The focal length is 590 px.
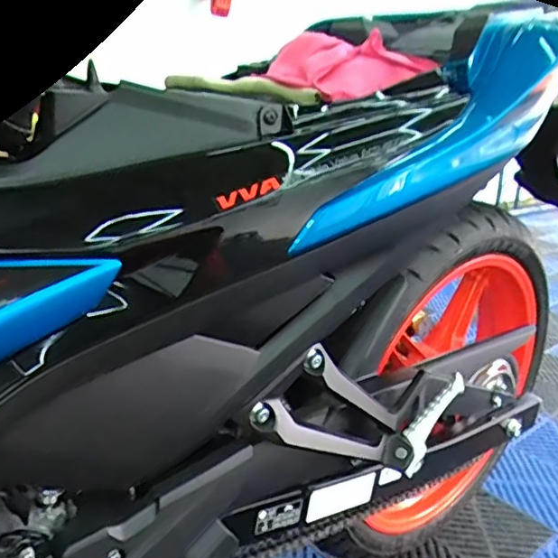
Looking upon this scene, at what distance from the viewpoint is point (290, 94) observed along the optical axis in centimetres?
49.4

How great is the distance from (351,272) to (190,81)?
25.0 cm

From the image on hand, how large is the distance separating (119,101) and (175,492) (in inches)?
12.24

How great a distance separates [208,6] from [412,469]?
2.40 meters

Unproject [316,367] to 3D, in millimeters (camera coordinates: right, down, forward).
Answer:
(35, 82, 547)

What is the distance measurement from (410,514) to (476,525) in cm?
27.6

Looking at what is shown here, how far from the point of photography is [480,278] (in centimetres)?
91.3

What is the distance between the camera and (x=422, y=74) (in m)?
0.57

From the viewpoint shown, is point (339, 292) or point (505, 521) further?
point (505, 521)

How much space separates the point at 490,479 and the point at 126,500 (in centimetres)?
90.9

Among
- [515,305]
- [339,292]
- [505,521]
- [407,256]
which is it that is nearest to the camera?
[339,292]

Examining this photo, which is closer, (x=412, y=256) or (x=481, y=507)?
(x=412, y=256)

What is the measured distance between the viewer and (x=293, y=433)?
54.6 cm

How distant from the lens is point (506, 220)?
2.808 ft

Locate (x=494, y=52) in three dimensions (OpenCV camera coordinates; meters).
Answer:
(0.217, -0.228, 0.592)

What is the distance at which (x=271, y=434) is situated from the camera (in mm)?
524

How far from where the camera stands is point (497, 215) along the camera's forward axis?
33.08 inches

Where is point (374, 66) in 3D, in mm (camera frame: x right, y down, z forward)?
(90, -201, 556)

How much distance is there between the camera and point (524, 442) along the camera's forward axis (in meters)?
1.29

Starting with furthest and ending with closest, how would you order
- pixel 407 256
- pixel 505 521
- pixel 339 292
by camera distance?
pixel 505 521, pixel 407 256, pixel 339 292

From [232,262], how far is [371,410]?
230 millimetres

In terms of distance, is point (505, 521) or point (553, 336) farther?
point (553, 336)

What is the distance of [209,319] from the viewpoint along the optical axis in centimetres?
51.0
